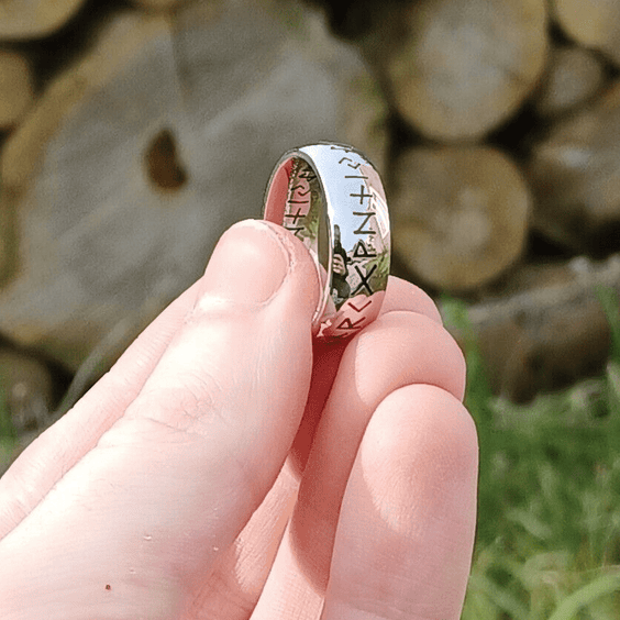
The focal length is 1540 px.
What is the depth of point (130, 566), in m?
0.139
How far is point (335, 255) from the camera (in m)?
0.166
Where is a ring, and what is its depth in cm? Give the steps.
Location: (335, 230)
Edges: (312, 144), (360, 330)
Size in the image = √((360 − 312)² + (330 − 144)²) = 192 px
Physical size ≈ 2.1 cm
Depth = focal length × physical size / size in the image = 1540 × 2.1 / 192 = 16.8 cm
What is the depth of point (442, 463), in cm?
15.5
